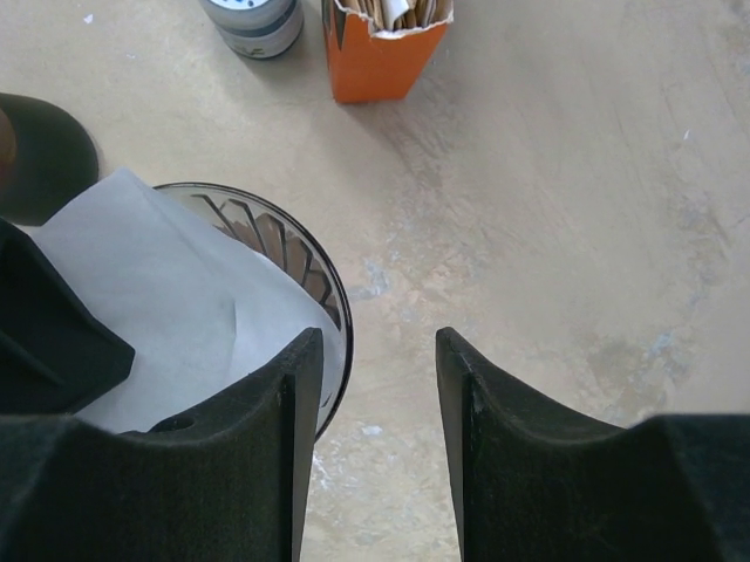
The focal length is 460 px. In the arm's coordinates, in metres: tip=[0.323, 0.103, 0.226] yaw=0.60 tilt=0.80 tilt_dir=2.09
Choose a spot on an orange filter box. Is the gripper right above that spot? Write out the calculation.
Orange filter box: pixel (373, 64)
Where the gripper would land: (358, 279)
Gap right in the picture ≈ 0.008 m
Gap up in the picture ≈ 0.135 m
Picture right, in the arm's axes = (cos(yaw), sin(yaw)) = (cos(0.60), sin(0.60)) = (0.825, 0.565)
Picture up, in the arm's axes = (-sin(yaw), cos(yaw)) = (-0.565, 0.825)
Move = gap right × picture right + gap up × picture up = 0.008 × (0.825, 0.565) + 0.135 × (-0.565, 0.825) = (-0.070, 0.116) m
Target = tip + move = (0.323, 0.103) + (-0.070, 0.116) = (0.253, 0.219) m
Distance to move = √((-0.070)² + 0.116²) = 0.135 m
Lined up (within 0.02 m)? 0.135 ≥ 0.02, so no
